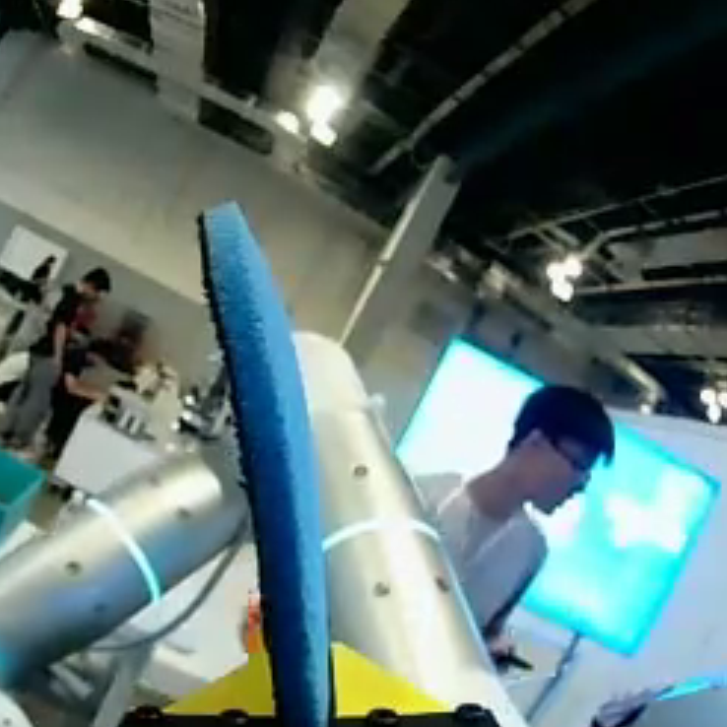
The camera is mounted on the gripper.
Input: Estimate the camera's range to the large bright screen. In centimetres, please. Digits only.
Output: 176.2
